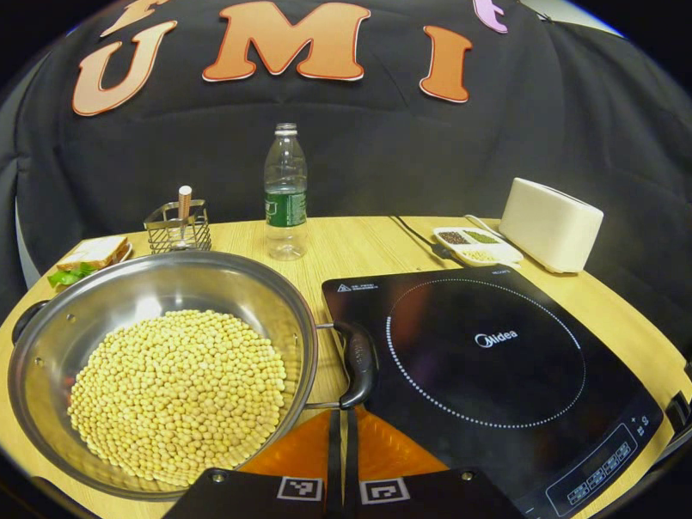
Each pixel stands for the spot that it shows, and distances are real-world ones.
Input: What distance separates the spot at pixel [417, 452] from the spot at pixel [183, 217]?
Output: approx. 35.6 cm
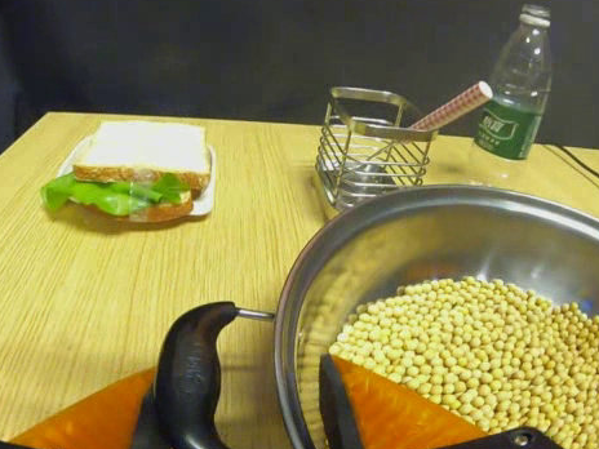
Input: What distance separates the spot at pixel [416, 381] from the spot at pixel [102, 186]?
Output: approx. 25.4 cm
